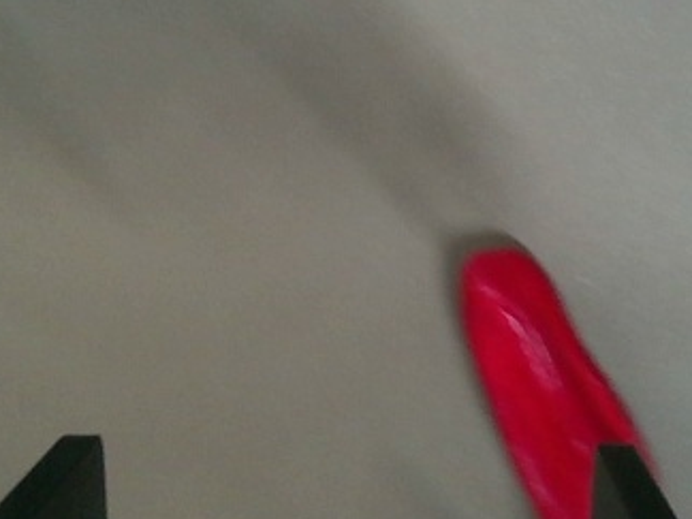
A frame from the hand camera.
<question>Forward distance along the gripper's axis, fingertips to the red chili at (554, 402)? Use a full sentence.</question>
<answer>The approach depth from the fingertips to the red chili at (554, 402) is about 8.3 cm.</answer>
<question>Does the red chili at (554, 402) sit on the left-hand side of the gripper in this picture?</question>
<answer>No.</answer>
